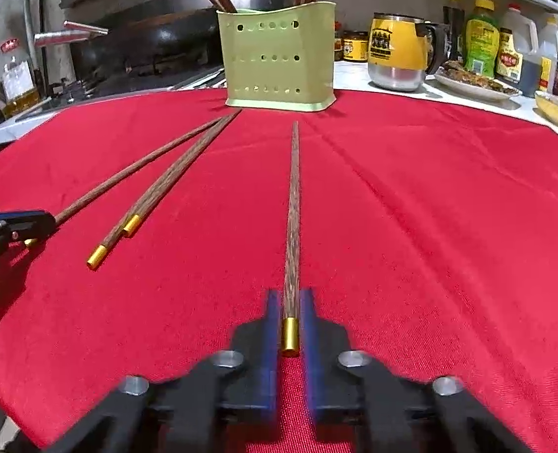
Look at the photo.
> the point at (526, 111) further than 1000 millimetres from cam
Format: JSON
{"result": false}
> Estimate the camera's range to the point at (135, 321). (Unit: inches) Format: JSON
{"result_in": 5.1}
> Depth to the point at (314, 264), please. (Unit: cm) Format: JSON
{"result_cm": 15.5}
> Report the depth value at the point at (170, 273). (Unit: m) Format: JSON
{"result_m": 0.155}
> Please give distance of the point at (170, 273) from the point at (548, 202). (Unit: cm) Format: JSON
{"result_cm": 29.1}
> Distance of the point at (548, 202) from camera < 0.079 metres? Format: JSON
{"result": false}
